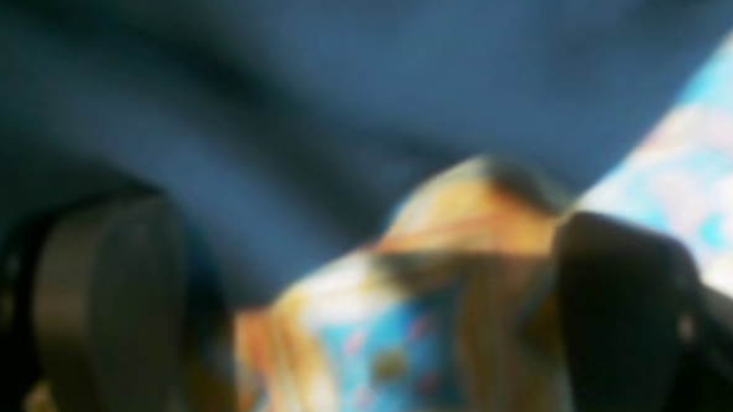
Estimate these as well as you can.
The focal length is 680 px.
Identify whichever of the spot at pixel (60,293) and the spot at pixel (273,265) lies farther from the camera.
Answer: the spot at pixel (273,265)
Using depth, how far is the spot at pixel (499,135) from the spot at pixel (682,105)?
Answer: about 3.5 cm
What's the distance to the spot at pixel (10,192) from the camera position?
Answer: about 13.0 cm
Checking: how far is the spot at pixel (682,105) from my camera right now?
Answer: about 13.2 cm
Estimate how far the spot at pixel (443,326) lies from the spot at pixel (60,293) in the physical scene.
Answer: about 8.2 cm
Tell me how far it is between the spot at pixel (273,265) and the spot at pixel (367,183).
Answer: about 2.5 cm
